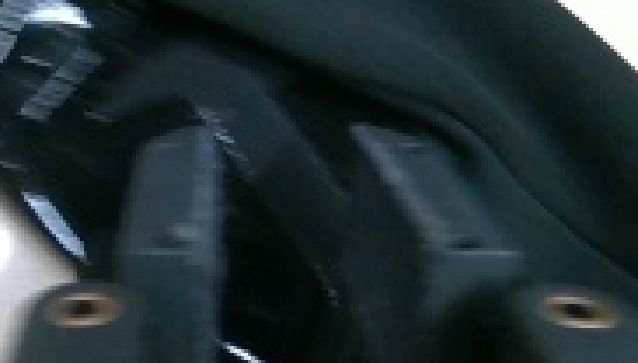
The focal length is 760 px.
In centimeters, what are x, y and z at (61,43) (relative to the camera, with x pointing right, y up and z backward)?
(-4.1, 2.2, -11.5)

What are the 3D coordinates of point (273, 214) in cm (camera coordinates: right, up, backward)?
(-0.7, -0.5, -11.1)

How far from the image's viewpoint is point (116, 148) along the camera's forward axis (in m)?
0.110

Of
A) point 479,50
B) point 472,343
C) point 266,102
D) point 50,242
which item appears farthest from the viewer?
point 479,50

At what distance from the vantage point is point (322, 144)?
12.3 cm

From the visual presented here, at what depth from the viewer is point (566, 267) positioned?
13.4cm

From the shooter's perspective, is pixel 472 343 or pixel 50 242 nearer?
pixel 472 343

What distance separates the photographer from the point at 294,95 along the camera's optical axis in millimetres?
127

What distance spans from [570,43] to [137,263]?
4.10 inches

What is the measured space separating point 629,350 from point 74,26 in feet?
0.297

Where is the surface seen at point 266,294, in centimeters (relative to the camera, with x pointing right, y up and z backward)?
(-0.8, -1.6, -10.5)

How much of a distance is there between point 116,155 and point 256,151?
2.1cm

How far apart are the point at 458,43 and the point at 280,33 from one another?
39 millimetres

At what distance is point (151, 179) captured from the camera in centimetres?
8.7

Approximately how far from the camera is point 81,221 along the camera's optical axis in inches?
4.02

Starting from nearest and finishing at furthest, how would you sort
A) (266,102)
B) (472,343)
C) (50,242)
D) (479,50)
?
(472,343) → (50,242) → (266,102) → (479,50)

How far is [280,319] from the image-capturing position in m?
0.104

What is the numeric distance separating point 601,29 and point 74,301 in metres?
0.136

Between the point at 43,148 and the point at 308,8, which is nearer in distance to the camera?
the point at 43,148

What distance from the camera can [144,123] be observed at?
11.3cm

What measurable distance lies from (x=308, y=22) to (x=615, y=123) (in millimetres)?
58

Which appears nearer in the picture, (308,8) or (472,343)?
(472,343)

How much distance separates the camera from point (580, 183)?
5.68 inches
